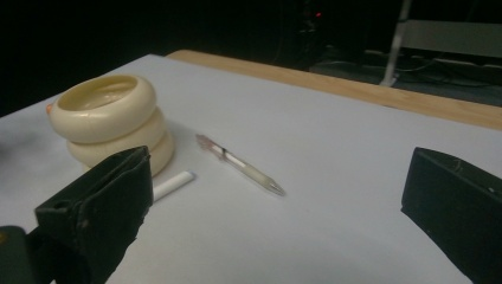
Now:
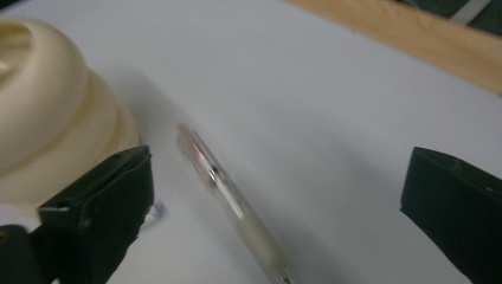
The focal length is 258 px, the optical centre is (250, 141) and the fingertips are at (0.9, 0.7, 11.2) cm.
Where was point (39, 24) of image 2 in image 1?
[143, 79]
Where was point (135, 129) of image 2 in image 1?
[172, 142]
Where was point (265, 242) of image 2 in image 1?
[259, 174]
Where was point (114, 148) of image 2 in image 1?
[157, 149]
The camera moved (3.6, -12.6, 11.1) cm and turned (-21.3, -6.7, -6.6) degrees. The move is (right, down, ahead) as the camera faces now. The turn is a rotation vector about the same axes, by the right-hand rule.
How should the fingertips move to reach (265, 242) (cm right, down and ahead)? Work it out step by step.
Match in image 1: (259, 174)
Lens distortion: small
Without the rotation = (259, 174) rotated by (21.3, 6.7, 6.6) degrees = (292, 79)
Disparity in y = 79 − 242 = -163 px
Pixels from centre = 79 − 141 = -62 px
Depth = (focal length × move down − pixels from centre × move ahead) / disparity = (258 × (-12.6) − (-62) × 11.1) / (-163) = (-3250.8 − (-688.2)) / (-163) = -2562.6 / (-163) = 15.7 cm
Right of the camera = (x − centre x) × depth / focal length = (265 − 250) × 15.7 / 258 = 0.9 cm
Down from the camera = (y − centre y) × depth / focal length = (242 − 141) × 15.7 / 258 = 6.1 cm
Offset = (right, down, depth) − fingertips = (0.9, 6.1, 15.7) − (0.9, 0.7, 11.2) = (0.0, 5.4, 4.5) cm
Would closing now pinch that exact spot? no
